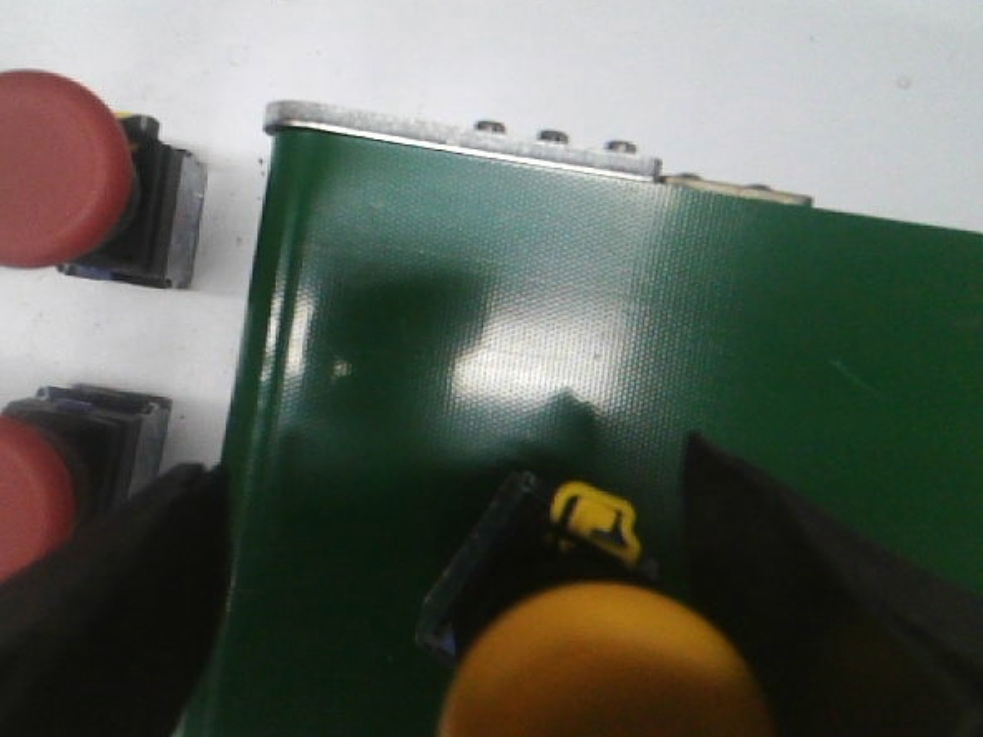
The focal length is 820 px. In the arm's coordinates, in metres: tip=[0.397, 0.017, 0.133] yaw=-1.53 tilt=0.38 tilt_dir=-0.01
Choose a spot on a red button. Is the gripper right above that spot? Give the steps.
Red button: pixel (29, 171)
Going straight down, the gripper lands at: (439, 499)
Gap right in the picture ≈ -0.081 m
Gap up in the picture ≈ 0.060 m
Picture right, in the arm's axes = (cos(yaw), sin(yaw)) = (cos(-1.53), sin(-1.53)) = (0.041, -0.999)
Picture up, in the arm's axes = (-sin(yaw), cos(yaw)) = (0.999, 0.041)
Move = gap right × picture right + gap up × picture up = -0.081 × (0.041, -0.999) + 0.060 × (0.999, 0.041) = (0.057, 0.083) m
Target = tip + move = (0.397, 0.017) + (0.057, 0.083) = (0.454, 0.100) m
Length of the move = √(0.057² + 0.083²) = 0.101 m
Lined up (within 0.02 m)? 0.101 ≥ 0.02, so no
